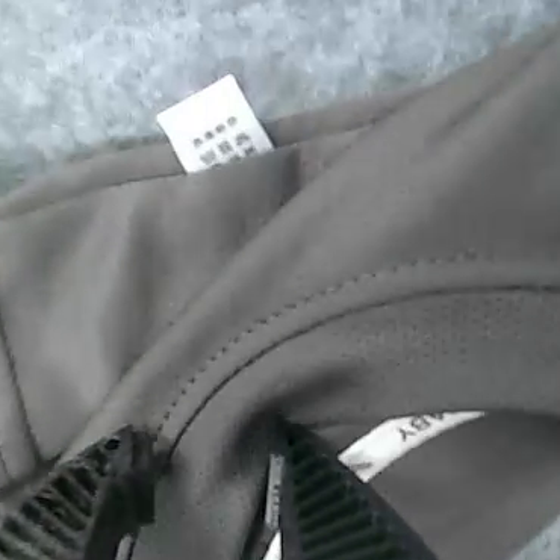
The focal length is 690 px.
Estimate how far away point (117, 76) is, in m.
0.13
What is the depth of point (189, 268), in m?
0.14
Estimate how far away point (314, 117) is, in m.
0.13
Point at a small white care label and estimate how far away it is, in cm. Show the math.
Pixel: (214, 126)
Endpoints: (176, 153), (251, 111)
Size in the image = √((251 − 176)² + (153 − 111)²) = 86 px
Real size ≈ 1.6 cm
Distance from the camera = focal length × real size / size in the image = 690 × 1.6 / 86 = 12.8 cm
